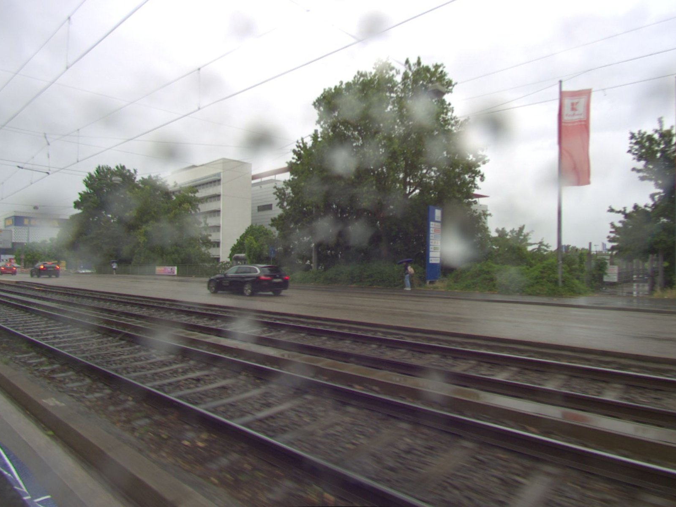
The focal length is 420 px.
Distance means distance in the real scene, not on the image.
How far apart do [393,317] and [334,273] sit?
645 inches

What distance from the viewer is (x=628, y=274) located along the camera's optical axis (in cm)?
2186

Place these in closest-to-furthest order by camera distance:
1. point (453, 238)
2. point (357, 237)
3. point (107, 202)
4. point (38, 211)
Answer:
point (453, 238) < point (357, 237) < point (38, 211) < point (107, 202)

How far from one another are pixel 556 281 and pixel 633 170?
10.8 meters

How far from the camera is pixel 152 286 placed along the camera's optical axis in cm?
3274

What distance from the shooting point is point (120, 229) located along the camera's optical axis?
61.9 m

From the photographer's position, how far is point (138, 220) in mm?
60371

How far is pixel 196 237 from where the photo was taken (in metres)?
60.6

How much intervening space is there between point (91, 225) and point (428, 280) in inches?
2362

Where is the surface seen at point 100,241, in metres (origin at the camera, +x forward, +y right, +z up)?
(59.84, -33.51, 1.59)

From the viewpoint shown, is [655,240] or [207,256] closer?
[655,240]

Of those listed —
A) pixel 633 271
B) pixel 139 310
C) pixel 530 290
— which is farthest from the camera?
pixel 633 271

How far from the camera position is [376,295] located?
2166cm

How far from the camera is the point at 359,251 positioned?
28.4 m

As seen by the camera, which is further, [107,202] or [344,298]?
[107,202]

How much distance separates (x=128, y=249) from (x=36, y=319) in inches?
1958

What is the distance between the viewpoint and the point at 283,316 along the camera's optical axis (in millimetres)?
11396

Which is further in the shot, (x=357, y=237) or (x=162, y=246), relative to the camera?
(x=162, y=246)

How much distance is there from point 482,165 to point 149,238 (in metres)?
45.9

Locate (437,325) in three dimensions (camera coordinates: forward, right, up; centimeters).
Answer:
(1071, 253, -177)

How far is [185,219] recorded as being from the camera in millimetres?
57263

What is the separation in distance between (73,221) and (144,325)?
63440mm

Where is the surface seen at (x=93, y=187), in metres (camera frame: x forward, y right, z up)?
(63.10, -36.33, 9.52)
